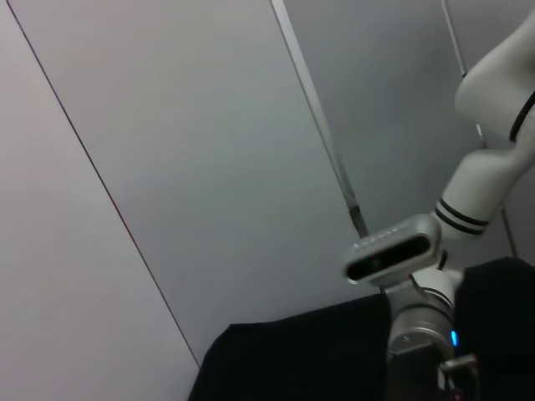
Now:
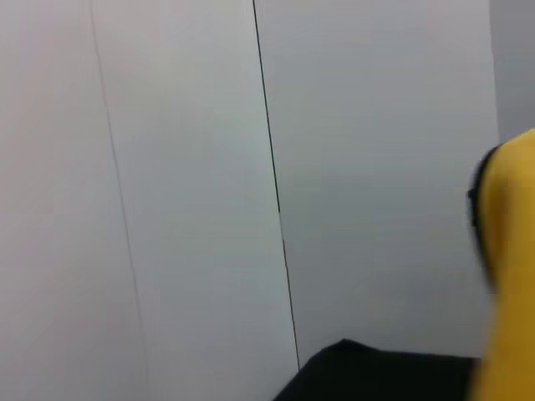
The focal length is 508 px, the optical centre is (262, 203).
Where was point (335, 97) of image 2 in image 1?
[143, 102]
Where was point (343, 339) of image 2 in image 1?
[230, 325]
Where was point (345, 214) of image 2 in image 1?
[193, 212]
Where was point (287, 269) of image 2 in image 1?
[155, 281]
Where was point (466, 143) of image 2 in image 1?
[280, 115]
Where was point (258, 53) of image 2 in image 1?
[43, 76]
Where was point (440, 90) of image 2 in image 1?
[240, 71]
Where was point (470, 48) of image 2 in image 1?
[254, 23]
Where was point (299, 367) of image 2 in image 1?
[198, 364]
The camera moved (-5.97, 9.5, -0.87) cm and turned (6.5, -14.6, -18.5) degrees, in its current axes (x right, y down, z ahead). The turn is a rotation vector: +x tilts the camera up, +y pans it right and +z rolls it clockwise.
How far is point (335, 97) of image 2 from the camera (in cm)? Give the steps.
Same point in image 1: (143, 102)
Lens distortion: small
Without the rotation = (143, 102) rotated by (-6.5, 14.6, 18.5) degrees = (301, 151)
Shift in y = 151 - 97 = 54 px
Pixels from centre = 151 - 203 = -52 px
Depth = (focal length * move down - pixels from centre * move ahead) / shift = (508 * 9.5 - (-52) * (-0.87)) / 54 = (4826 - 45.24) / 54 = 4780.76 / 54 = 88.5 cm
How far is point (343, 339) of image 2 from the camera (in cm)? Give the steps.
Same point in image 1: (230, 325)
Lens distortion: small
Without the rotation = (230, 325) rotated by (-6.5, 14.6, 18.5) degrees = (311, 392)
Shift in y = 392 - 339 = 53 px
Pixels from centre = 392 - 203 = 189 px
Depth = (focal length * move down - pixels from centre * move ahead) / shift = (508 * 9.5 - 189 * (-0.87)) / 53 = (4826 - (-164.43)) / 53 = 4990.43 / 53 = 94.2 cm
